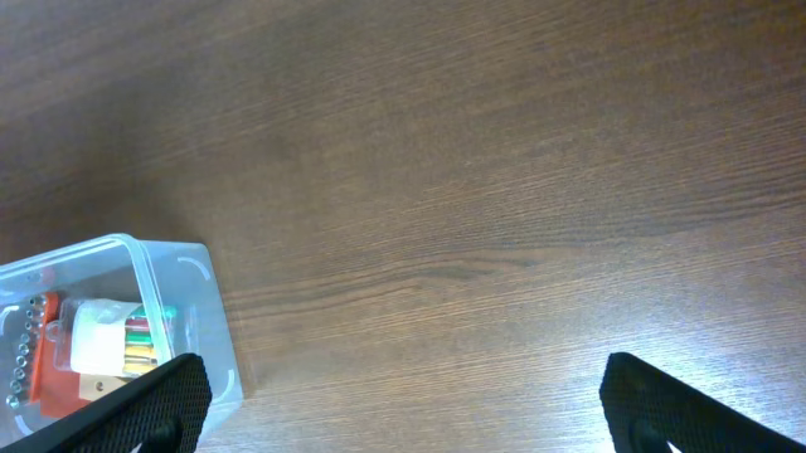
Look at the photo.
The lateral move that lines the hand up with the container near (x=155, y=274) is 19.0 centimetres left.
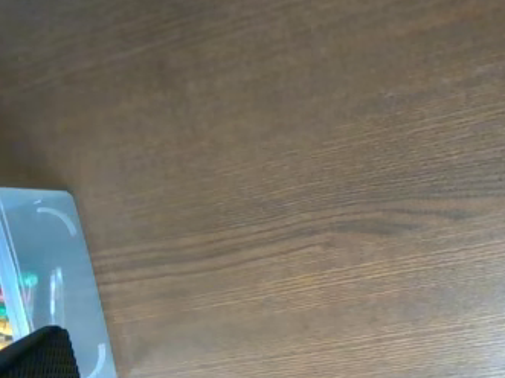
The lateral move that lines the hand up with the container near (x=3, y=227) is 18.7 centimetres left.
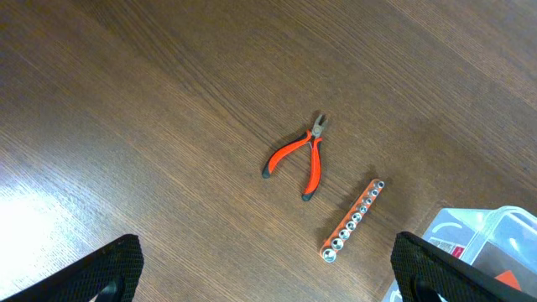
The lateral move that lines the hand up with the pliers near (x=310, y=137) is 5.3 centimetres right.
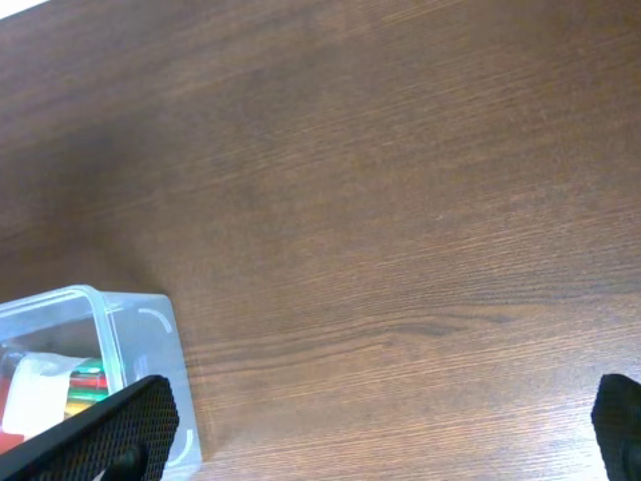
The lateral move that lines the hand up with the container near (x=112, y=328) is 19.2 centimetres left.
